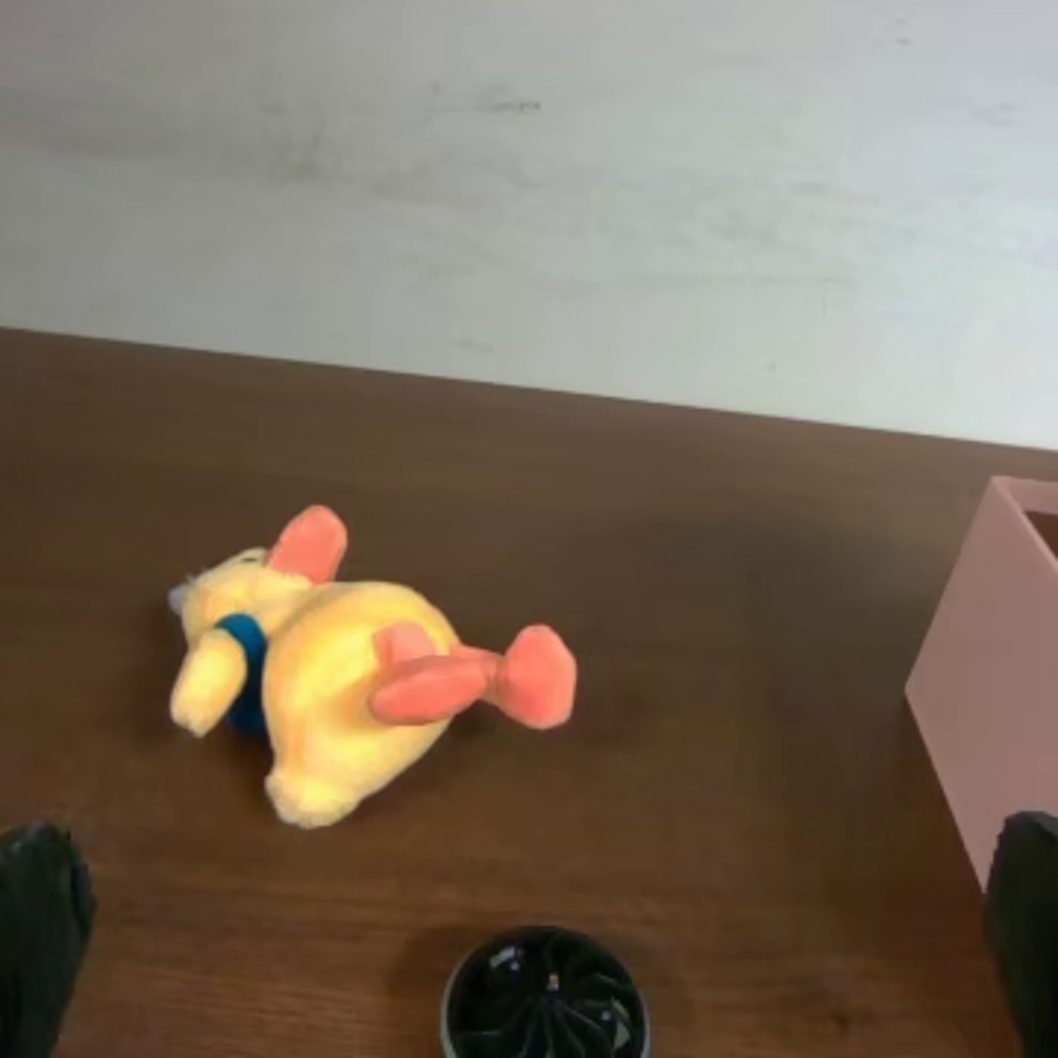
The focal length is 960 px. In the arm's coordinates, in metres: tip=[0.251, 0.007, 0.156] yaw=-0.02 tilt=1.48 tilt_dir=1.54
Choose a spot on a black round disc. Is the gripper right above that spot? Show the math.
Black round disc: pixel (545, 1000)
Going straight down, the gripper lands: below the image
Gap right in the image ≈ 0.019 m
Gap up in the image ≈ 0.080 m
Image right, in the arm's axes = (cos(yaw), sin(yaw)) = (cos(-0.02), sin(-0.02)) = (1.000, -0.020)
Image up, in the arm's axes = (-sin(yaw), cos(yaw)) = (0.020, 1.000)
Move = gap right × image right + gap up × image up = 0.019 × (1.000, -0.020) + 0.080 × (0.020, 1.000) = (0.021, 0.080) m
Target = tip + move = (0.251, 0.007) + (0.021, 0.080) = (0.272, 0.087) m
Length of the move = √(0.021² + 0.080²) = 0.083 m
Lined up (within 0.02 m)? 0.083 ≥ 0.02, so no
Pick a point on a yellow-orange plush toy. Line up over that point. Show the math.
Yellow-orange plush toy: pixel (336, 665)
Going straight down, the gripper lands: below the image
Gap right in the image ≈ -0.048 m
Gap up in the image ≈ 0.167 m
Image right, in the arm's axes = (cos(yaw), sin(yaw)) = (cos(-0.02), sin(-0.02)) = (1.000, -0.020)
Image up, in the arm's axes = (-sin(yaw), cos(yaw)) = (0.020, 1.000)
Move = gap right × image right + gap up × image up = -0.048 × (1.000, -0.020) + 0.167 × (0.020, 1.000) = (-0.045, 0.168) m
Target = tip + move = (0.251, 0.007) + (-0.045, 0.168) = (0.206, 0.175) m
Length of the move = √((-0.045)² + 0.168²) = 0.174 m
Already lined up (within 0.02 m)? 0.174 ≥ 0.02, so no
